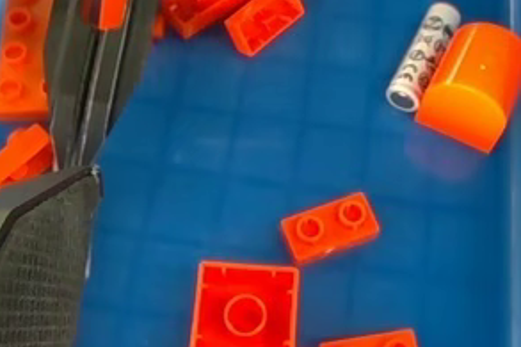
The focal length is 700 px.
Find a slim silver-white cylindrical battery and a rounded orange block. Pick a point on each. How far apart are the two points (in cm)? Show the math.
Slim silver-white cylindrical battery: pixel (443, 18), depth ≈ 26.6 cm
Rounded orange block: pixel (479, 77), depth ≈ 23.2 cm
Gap in the image plane ≈ 2.6 cm
Depth gap = 26.6 - 23.2 = 3.4 cm
Straight-line distance = sqrt(gap in the image plane^2 + depth gap^2) = sqrt(2.6^2 + 3.4^2) = 4.3 cm
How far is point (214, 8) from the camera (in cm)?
26.5
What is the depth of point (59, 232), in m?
0.085
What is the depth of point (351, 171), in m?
0.250
